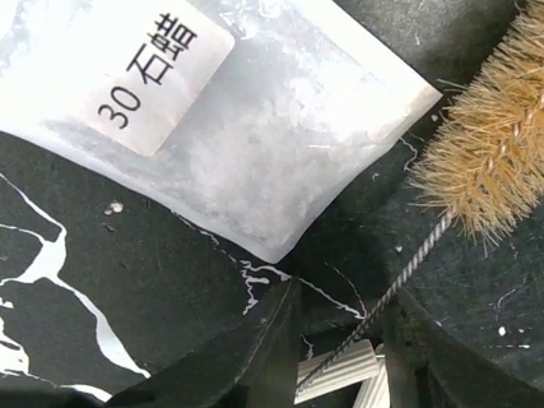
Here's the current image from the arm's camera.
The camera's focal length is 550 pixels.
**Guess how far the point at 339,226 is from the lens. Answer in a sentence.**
The distance between the lens and the point at 339,226 is 5.4 inches.

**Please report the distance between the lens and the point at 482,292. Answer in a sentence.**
The camera is separated from the point at 482,292 by 6.1 inches.

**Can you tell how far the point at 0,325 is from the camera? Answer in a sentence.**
The point at 0,325 has a depth from the camera of 5.9 inches.

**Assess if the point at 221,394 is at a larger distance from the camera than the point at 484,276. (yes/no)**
No

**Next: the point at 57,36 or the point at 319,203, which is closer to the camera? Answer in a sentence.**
The point at 57,36 and the point at 319,203 differ in depth, and the closer of them is the point at 57,36.

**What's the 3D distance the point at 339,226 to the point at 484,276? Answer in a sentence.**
Going straight from the point at 339,226 to the point at 484,276 covers 1.9 inches.

